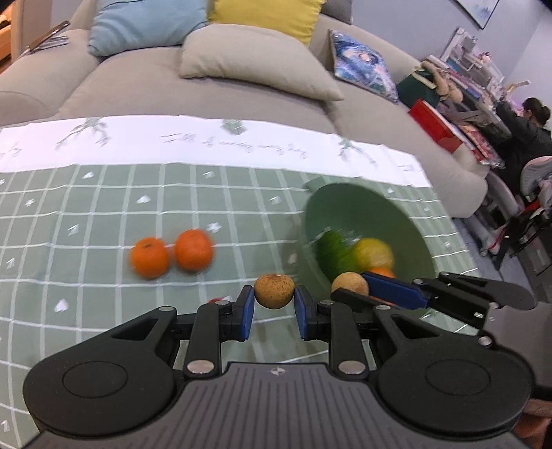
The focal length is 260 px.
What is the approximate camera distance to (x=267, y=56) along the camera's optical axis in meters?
0.561

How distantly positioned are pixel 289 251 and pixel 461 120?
140.5 centimetres

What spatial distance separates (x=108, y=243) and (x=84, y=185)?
11.2 centimetres

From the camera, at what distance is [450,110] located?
1237 millimetres

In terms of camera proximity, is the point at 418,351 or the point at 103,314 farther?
the point at 103,314

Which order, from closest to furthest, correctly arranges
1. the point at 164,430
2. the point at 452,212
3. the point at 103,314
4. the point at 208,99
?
1. the point at 164,430
2. the point at 103,314
3. the point at 208,99
4. the point at 452,212

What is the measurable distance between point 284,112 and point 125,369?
604 millimetres

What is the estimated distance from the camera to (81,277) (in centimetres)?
21.8

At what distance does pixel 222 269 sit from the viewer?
28.5 cm

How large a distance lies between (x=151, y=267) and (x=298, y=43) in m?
0.870

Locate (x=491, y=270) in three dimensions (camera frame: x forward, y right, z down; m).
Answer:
(1.241, 1.413, 0.258)

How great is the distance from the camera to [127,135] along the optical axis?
1.205ft

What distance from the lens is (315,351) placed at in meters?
0.259

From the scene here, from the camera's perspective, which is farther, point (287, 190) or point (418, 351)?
point (287, 190)

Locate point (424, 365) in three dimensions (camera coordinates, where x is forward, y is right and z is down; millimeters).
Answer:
(54, 40, 36)

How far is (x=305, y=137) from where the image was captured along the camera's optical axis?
0.522 meters

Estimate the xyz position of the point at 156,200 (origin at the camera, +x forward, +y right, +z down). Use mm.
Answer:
(311, -159, -40)

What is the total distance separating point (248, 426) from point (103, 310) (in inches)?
9.59

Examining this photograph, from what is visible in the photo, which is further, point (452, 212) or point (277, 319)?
point (452, 212)

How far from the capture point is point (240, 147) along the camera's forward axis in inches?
17.04

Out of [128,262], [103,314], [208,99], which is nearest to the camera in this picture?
[103,314]

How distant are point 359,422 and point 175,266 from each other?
261 millimetres

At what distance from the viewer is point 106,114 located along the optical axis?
38.9 centimetres
